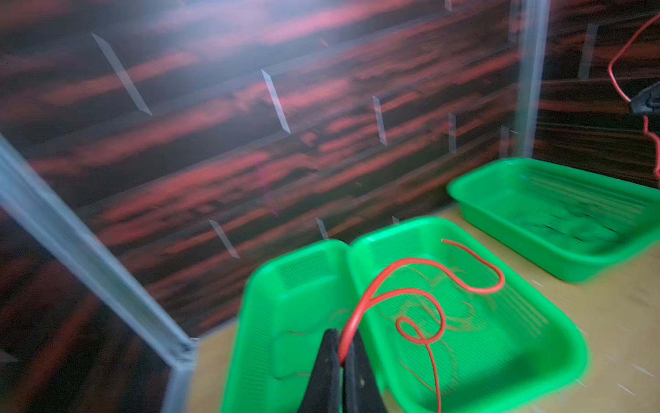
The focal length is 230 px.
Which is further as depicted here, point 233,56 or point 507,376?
point 233,56

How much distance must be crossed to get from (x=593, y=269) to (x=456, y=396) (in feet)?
1.014

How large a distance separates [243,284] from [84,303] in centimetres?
29.1

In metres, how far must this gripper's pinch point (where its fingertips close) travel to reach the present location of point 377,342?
0.303

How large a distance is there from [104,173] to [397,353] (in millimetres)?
620

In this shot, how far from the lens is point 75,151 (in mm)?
396

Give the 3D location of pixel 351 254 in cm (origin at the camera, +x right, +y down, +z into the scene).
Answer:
(3.2, 9.8, 53.3)

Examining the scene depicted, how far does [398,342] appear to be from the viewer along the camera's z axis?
442mm

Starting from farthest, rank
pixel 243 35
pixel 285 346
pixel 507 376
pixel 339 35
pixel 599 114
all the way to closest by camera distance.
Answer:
pixel 599 114, pixel 285 346, pixel 339 35, pixel 243 35, pixel 507 376

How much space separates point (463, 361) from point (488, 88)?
25.84 inches

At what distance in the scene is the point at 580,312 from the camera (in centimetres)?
40.5

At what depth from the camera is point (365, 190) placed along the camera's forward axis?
2.079 ft

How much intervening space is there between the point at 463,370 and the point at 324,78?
57.4 cm

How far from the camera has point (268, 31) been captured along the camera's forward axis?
0.431 m

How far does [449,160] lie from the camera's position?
2.299 ft

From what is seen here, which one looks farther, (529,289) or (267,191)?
(267,191)

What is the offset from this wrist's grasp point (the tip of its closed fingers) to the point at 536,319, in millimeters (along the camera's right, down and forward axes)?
(302, 108, 257)

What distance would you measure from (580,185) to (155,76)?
92.3 centimetres

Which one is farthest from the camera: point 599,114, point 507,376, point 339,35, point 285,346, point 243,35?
point 599,114

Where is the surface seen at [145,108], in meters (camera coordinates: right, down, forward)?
(-0.341, -0.166, 0.409)

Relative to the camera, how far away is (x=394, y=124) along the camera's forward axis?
0.592 meters

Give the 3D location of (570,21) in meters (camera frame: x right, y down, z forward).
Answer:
(0.568, -0.433, 0.565)

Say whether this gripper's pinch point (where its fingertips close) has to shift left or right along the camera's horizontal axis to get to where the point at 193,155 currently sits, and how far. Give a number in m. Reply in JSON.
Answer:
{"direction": "left", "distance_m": 0.289}

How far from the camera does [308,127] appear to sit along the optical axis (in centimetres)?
51.9

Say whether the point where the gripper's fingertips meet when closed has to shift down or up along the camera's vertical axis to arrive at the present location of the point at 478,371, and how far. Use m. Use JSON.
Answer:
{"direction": "down", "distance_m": 0.196}

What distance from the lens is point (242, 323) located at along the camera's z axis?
483mm

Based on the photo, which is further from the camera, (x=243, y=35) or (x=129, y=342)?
(x=129, y=342)
